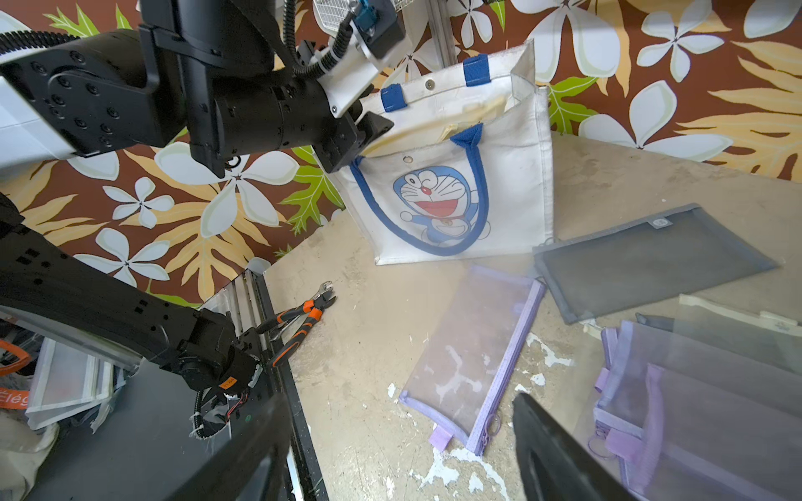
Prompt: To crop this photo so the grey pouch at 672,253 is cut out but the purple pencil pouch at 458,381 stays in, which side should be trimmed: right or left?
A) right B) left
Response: A) right

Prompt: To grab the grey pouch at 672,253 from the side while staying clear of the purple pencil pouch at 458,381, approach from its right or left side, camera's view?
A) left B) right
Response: B) right

